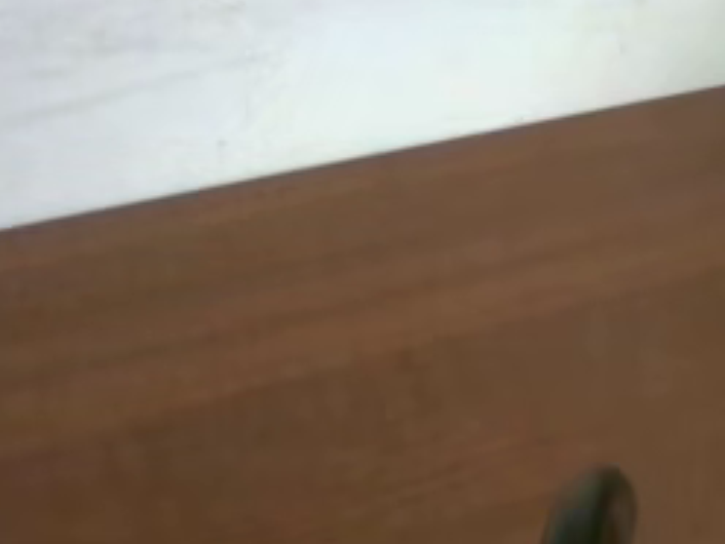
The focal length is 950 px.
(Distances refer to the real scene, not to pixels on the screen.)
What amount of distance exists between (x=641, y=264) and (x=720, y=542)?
0.602 feet

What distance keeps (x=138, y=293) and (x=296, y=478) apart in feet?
0.500

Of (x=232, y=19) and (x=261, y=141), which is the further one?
(x=261, y=141)

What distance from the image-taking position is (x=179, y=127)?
1.931 feet

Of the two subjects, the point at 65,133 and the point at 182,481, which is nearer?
the point at 182,481

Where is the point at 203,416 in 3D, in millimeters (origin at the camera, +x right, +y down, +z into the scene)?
(-81, 78, 536)

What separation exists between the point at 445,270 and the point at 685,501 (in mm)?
199

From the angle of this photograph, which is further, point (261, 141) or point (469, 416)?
point (261, 141)

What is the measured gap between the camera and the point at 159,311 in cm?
57.9

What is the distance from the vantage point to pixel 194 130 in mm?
593

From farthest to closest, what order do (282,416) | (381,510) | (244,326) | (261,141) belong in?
(261,141) → (244,326) → (282,416) → (381,510)

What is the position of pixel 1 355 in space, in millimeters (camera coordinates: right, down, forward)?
(-190, 46, 568)

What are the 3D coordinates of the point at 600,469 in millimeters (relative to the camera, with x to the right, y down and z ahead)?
(124, 103, 480)

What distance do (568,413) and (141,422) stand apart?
0.228 meters

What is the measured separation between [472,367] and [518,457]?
0.061 m

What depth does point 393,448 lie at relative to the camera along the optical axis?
515 mm

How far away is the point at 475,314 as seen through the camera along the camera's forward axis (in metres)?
0.563

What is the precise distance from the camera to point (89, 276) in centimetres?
59.6

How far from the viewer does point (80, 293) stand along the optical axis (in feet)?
1.933

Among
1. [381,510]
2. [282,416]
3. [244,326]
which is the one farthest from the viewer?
[244,326]

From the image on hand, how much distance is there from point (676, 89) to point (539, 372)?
0.851 ft

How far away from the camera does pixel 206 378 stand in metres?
0.550

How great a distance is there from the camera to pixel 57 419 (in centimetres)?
54.2
